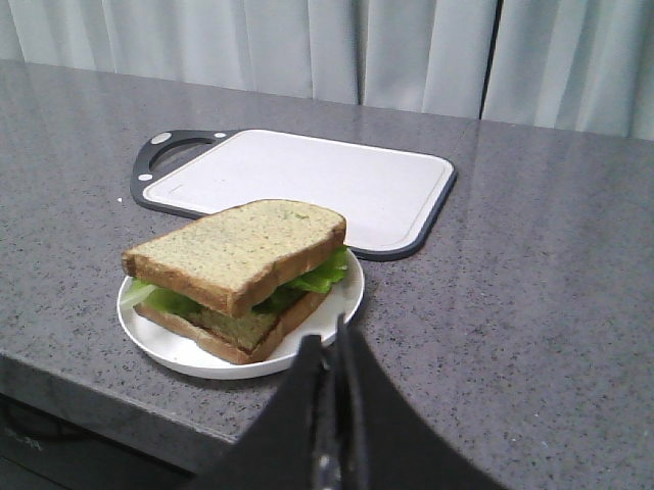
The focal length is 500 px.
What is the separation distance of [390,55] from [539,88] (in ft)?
0.729

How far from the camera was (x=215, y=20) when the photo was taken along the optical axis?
866 millimetres

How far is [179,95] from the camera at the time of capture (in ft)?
2.892

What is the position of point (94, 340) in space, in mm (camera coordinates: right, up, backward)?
(-164, -77, -363)

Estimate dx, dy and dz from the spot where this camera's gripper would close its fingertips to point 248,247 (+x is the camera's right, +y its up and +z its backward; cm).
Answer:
(-5.4, 2.2, -22.6)

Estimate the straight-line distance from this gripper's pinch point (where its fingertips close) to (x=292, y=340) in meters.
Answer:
0.238

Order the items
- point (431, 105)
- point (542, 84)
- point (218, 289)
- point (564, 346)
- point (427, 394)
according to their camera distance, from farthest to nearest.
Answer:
1. point (431, 105)
2. point (542, 84)
3. point (564, 346)
4. point (427, 394)
5. point (218, 289)

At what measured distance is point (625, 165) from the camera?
62.3cm

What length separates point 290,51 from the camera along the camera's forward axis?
837 mm

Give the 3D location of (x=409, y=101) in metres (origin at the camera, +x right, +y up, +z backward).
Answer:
(0.137, 0.212, -0.811)

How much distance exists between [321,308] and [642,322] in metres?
0.239

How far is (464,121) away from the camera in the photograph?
0.763m

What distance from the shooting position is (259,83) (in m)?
0.889

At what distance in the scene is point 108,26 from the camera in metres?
0.955

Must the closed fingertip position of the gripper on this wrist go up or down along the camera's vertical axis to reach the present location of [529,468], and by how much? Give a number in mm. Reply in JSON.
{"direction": "down", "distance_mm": 96}

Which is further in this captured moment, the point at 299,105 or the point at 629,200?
the point at 299,105

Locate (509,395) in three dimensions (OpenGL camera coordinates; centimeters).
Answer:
(11.6, -10.2, -31.8)

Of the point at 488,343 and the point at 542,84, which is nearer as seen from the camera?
the point at 488,343

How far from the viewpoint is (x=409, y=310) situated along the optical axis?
38.9cm

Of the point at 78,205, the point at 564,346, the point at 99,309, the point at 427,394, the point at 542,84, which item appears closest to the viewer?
the point at 427,394

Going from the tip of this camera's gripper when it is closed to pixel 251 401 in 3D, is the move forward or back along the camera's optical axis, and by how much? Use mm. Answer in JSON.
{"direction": "forward", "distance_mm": 198}

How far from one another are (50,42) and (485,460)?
1.120 meters

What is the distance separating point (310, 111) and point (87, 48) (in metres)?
0.517

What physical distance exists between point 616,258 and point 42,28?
1099 mm

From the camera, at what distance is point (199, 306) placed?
36.0 cm

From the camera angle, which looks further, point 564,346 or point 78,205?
point 78,205

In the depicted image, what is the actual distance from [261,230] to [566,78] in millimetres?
546
